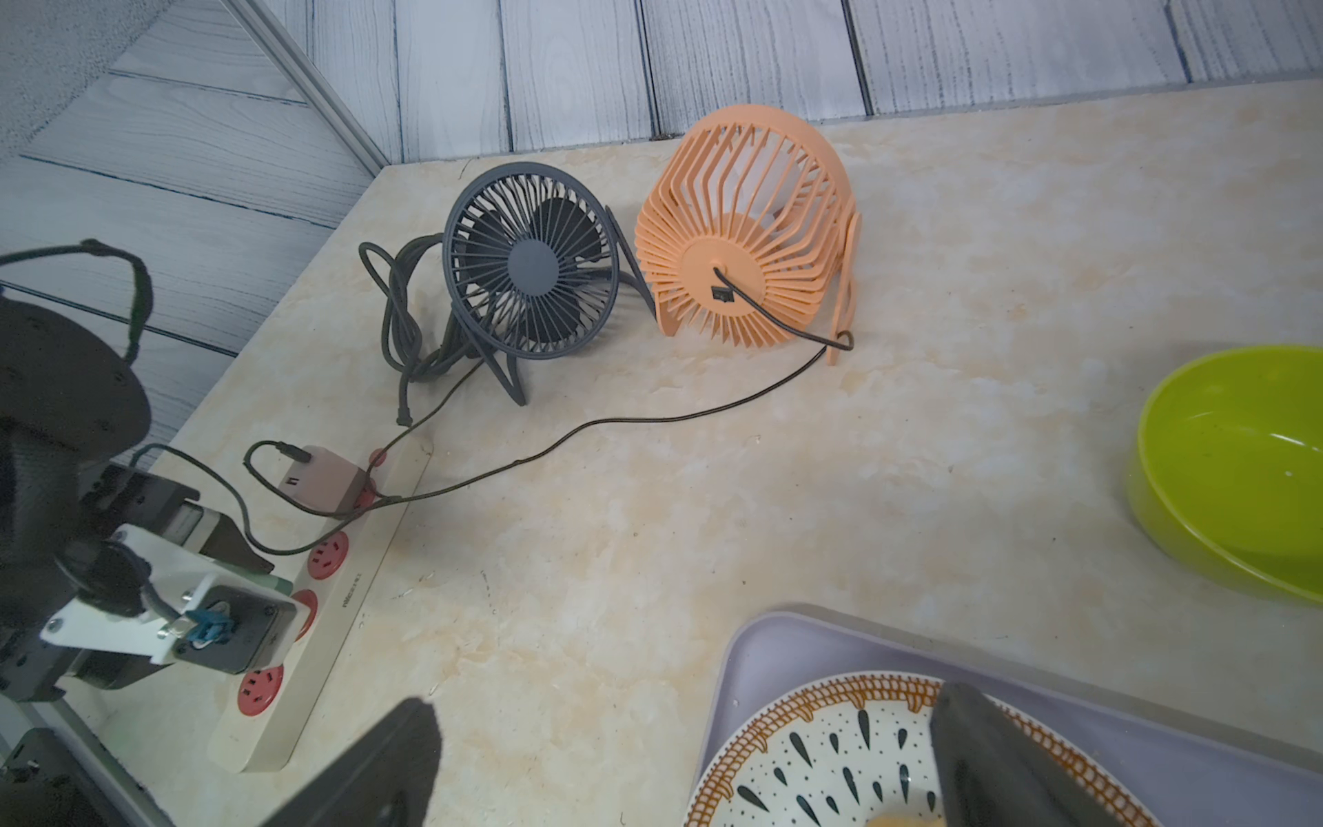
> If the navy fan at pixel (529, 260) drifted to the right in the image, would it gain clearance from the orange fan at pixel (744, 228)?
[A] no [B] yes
[A]
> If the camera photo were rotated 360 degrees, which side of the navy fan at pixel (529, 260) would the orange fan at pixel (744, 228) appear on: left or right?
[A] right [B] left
[A]
